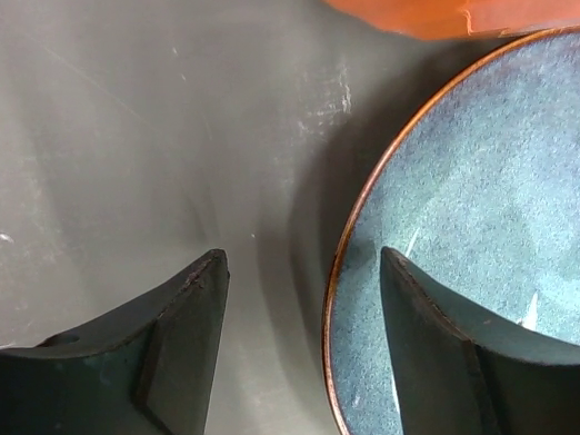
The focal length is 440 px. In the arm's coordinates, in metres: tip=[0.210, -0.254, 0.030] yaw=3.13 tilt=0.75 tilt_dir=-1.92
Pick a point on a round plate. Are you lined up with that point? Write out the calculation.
Round plate: pixel (511, 190)
Spot straight below the gripper: (290, 247)
Offset right in the image: about 0.090 m
Offset up in the image: about 0.019 m
Image right, in the arm's axes = (cos(yaw), sin(yaw)) = (cos(3.13), sin(3.13)) = (-1.000, 0.012)
Image up, in the arm's axes = (-sin(yaw), cos(yaw)) = (-0.012, -1.000)
Move = offset right * image right + offset up * image up = 0.090 * (-1.000, 0.012) + 0.019 * (-0.012, -1.000) = (-0.090, -0.018) m
Target = tip + move = (0.210, -0.254) + (-0.090, -0.018) = (0.120, -0.272) m
Distance to move = sqrt((-0.090)^2 + (-0.018)^2) = 0.092 m
Lined up (within 0.02 m)? 0.092 >= 0.02, so no
